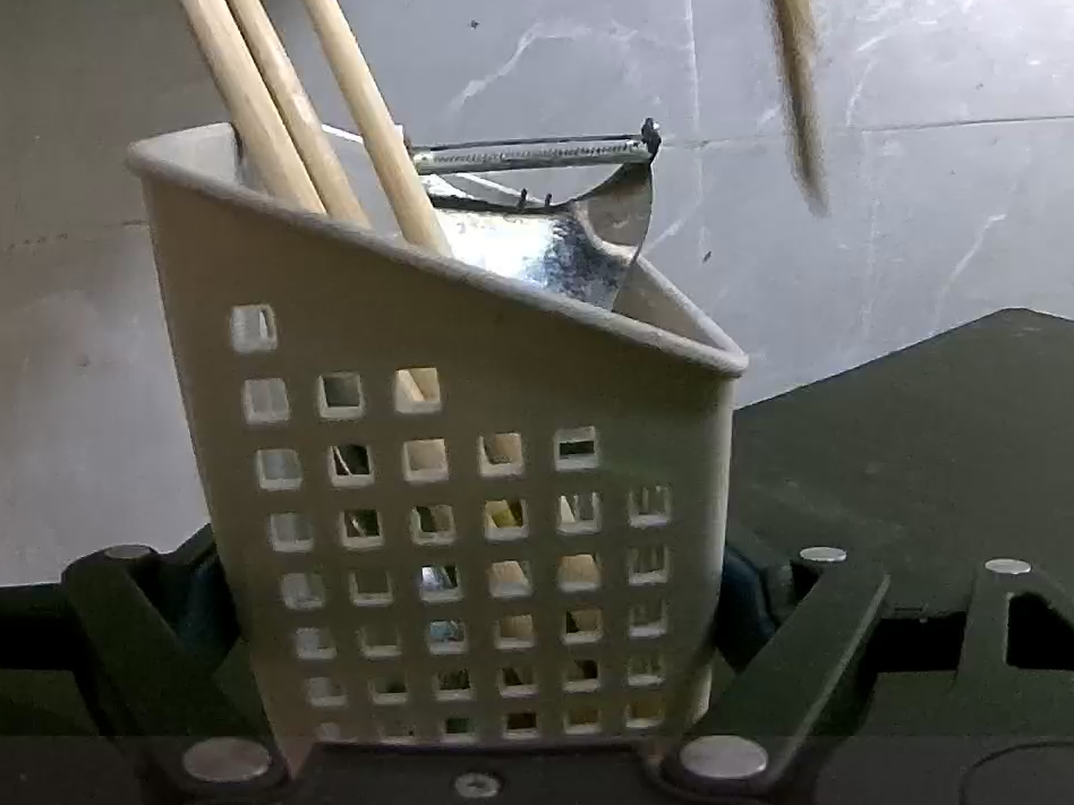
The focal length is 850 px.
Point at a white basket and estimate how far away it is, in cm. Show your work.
Location: (394, 601)
Endpoints: (193, 434), (729, 434)
Apparent size = 729 - 193 = 536 px
Actual size ≈ 6.8 cm
Depth = focal length * actual size / apparent size = 850 * 6.8 / 536 = 10.8 cm
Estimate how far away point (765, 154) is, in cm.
42.1
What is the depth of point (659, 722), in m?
0.114
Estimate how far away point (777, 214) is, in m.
0.431
